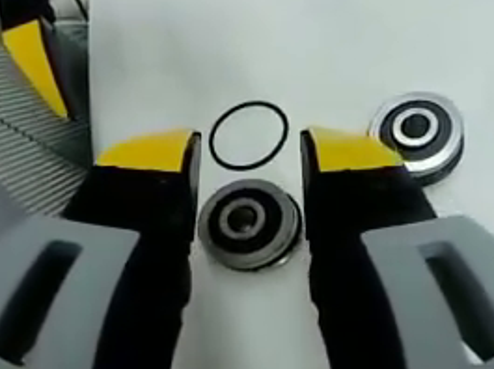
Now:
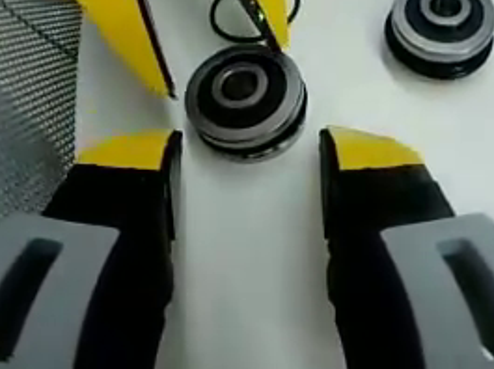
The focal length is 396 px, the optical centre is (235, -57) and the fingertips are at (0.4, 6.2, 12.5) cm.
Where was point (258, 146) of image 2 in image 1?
[261, 265]
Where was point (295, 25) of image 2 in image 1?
[283, 153]
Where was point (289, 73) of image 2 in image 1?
[283, 203]
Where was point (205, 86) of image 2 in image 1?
[214, 219]
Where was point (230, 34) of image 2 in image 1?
[228, 163]
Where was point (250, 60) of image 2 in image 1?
[248, 195]
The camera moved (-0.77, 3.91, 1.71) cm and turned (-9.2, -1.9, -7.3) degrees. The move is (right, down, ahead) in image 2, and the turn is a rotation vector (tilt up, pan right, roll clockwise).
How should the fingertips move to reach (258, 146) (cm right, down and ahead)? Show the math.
In image 1: (261, 265)
Lens distortion: too large to triangulate
Estimated depth ≈ 11.7 cm
Right of the camera ≈ 0.7 cm
Down from the camera ≈ 6.6 cm
From the fingertips = (right, down, depth) − fingertips = (0.7, 6.6, 11.7) − (0.4, 6.2, 12.5) = (0.3, 0.4, -0.8) cm
Is that point where the fingertips would close? yes
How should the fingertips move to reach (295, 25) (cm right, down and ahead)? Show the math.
In image 1: (283, 153)
Lens distortion: too large to triangulate
Estimated depth ≈ 17.2 cm
Right of the camera = (x − centre x) × depth ÷ focal length = (295 − 235) × 17.2 ÷ 396 = 2.6 cm
Down from the camera = (y − centre y) × depth ÷ focal length = (25 − (-57)) × 17.2 ÷ 396 = 3.6 cm
From the fingertips = (right, down, depth) − fingertips = (2.6, 3.6, 17.2) − (0.4, 6.2, 12.5) = (2.2, -2.6, 4.7) cm
Is that point where the fingertips would close? no
